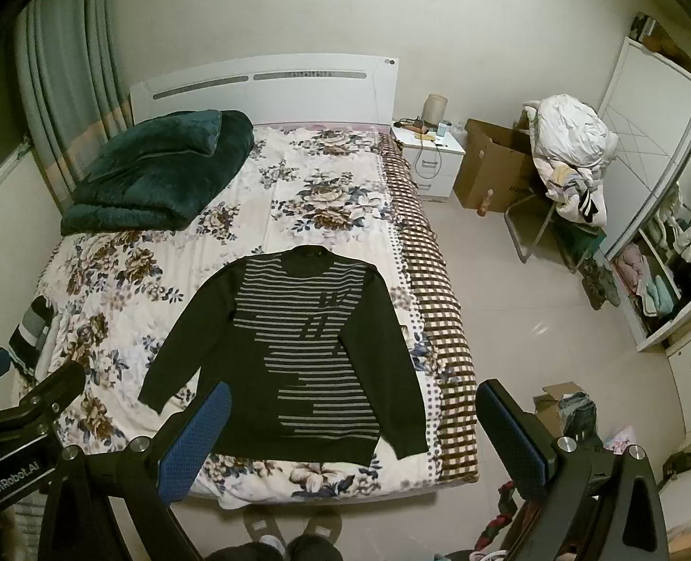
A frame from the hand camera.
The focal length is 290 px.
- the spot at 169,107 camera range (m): 1.47
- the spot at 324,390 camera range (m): 0.67
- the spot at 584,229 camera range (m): 1.38
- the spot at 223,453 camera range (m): 0.58
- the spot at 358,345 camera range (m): 0.74
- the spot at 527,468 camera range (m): 0.06
